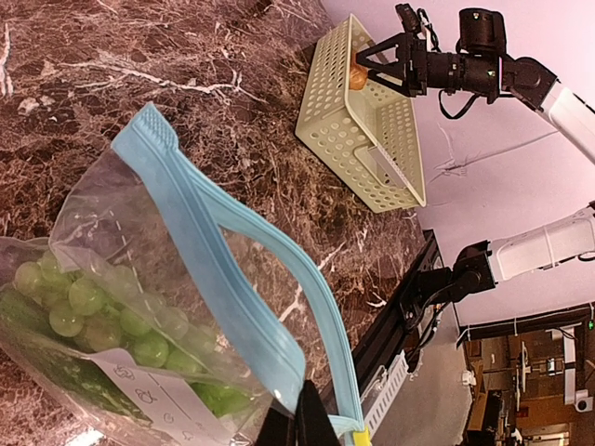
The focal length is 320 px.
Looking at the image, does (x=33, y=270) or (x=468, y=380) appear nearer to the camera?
(x=33, y=270)

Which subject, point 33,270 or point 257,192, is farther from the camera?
point 257,192

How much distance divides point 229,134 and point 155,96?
0.081m

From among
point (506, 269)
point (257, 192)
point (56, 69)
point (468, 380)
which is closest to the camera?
point (56, 69)

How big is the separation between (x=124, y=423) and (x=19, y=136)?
0.191 meters

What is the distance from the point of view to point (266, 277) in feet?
0.941

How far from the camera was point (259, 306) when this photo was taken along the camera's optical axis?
0.082 metres

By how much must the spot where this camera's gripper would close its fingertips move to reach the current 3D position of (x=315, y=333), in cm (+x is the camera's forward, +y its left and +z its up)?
(22.5, -2.5, -5.9)

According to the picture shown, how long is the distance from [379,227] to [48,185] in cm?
43.9

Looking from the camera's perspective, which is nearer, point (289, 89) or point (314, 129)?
point (314, 129)

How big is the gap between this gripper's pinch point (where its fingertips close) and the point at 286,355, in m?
0.021

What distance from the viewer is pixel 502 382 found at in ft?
10.075

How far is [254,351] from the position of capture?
81 mm

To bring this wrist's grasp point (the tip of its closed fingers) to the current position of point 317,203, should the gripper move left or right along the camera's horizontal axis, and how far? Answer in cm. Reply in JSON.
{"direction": "right", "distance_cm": 3.1}

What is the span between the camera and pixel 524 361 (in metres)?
2.974

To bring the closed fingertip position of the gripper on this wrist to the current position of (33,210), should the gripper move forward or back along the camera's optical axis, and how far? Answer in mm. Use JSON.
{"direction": "forward", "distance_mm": 61}

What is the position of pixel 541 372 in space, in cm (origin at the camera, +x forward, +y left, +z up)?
(281.1, -315.5, -185.4)

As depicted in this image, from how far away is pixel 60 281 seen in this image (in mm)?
137

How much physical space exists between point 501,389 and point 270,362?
428.2 cm

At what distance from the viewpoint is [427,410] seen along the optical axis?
0.483 m

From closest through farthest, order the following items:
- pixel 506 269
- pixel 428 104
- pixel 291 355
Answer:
pixel 291 355 → pixel 506 269 → pixel 428 104

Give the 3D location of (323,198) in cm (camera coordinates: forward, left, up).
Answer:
(38.6, -4.1, 3.1)

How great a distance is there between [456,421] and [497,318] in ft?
0.910

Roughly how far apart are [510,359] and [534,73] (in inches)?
169.75

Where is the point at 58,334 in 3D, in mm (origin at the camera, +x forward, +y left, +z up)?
(124, 116, -56)

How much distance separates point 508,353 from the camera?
10.545 ft

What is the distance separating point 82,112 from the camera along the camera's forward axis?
18.9 centimetres
